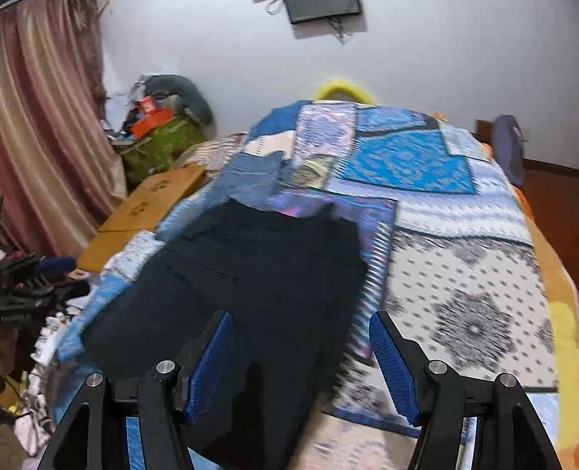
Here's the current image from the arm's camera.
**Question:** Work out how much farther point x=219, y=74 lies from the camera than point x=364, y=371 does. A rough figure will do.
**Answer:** 1.3 m

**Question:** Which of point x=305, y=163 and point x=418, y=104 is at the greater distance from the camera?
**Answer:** Point x=418, y=104

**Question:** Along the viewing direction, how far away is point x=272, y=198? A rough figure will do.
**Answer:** 0.4 m

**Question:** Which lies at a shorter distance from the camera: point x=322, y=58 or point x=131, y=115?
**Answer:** Point x=322, y=58

